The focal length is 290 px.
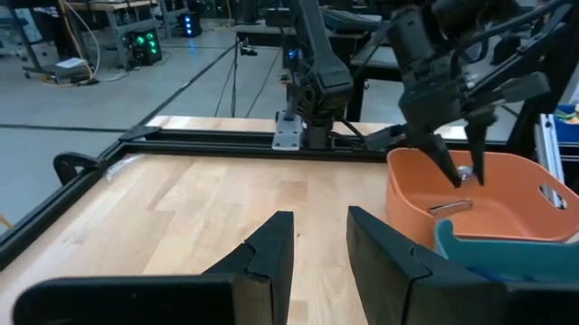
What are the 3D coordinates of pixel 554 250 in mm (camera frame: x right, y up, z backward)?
(282, -92, -311)

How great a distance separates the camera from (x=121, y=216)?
41.0 centimetres

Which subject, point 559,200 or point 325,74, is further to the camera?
point 325,74

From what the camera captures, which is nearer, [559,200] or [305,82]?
[559,200]

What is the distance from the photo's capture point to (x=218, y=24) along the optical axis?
590.2 cm

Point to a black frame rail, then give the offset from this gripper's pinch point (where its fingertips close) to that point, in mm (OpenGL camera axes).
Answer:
[226, 143], offset (-135, 60, -453)

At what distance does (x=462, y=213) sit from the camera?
1.382ft

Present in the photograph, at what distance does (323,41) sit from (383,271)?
1.517ft

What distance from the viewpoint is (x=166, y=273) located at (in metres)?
0.332

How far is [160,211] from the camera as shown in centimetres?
41.9

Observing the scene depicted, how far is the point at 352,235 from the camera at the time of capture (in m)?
0.096

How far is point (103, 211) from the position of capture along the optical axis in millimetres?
417

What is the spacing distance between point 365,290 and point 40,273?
402 millimetres

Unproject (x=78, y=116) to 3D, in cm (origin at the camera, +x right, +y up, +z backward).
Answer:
(-205.4, 46.6, -278.7)

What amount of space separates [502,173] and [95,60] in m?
4.936

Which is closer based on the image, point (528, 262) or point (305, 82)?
point (528, 262)

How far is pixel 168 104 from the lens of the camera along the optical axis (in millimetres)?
3091

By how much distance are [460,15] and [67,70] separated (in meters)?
4.533
